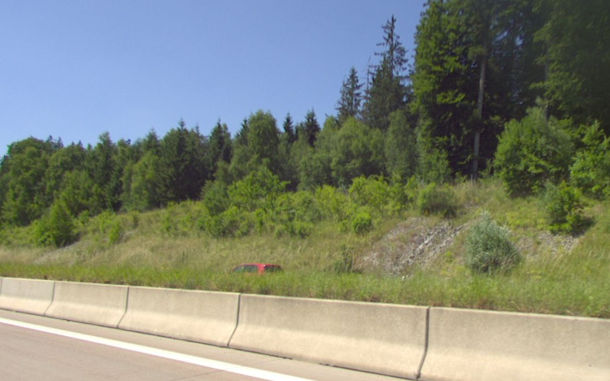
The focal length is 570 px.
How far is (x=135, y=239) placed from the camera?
71.1m

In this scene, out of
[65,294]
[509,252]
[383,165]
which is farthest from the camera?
[383,165]

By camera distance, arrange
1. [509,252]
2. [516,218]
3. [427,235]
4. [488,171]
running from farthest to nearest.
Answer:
[488,171] → [427,235] → [516,218] → [509,252]

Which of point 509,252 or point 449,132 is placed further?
point 449,132

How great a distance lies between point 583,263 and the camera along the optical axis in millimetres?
27786

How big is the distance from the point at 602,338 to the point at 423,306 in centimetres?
201

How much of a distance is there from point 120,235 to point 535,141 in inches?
2006

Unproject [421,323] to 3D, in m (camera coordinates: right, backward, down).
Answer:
(1.36, -6.46, 1.49)

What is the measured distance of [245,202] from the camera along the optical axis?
6073 centimetres

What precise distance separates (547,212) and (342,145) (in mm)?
27751

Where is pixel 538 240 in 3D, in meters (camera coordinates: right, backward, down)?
(14.04, -33.44, 2.87)

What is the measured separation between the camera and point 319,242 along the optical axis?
152ft

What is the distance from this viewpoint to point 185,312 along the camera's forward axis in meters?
9.84

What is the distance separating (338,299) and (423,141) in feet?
218

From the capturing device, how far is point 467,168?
58.2m

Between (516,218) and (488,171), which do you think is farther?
(488,171)

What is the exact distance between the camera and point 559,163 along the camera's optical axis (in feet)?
130

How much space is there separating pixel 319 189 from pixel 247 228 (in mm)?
12178

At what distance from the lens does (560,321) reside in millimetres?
5398

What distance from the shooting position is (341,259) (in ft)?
131

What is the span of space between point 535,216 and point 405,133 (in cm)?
3087

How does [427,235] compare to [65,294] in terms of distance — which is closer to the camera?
[65,294]

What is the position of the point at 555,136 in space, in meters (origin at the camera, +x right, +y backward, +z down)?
(17.94, -40.28, -3.79)
